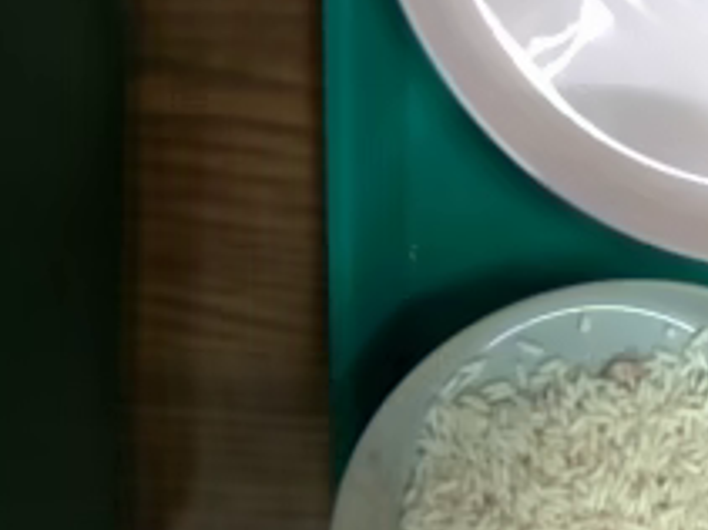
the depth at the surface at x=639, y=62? 0.231 m
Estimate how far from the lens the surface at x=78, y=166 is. 0.252 m
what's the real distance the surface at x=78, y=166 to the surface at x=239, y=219 0.036 m
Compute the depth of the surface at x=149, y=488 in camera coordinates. 0.271 m
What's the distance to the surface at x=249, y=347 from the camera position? 0.261 m
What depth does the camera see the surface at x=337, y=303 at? 0.240 m
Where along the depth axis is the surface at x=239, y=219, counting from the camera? 0.255 m
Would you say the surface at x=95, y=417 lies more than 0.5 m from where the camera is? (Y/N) N
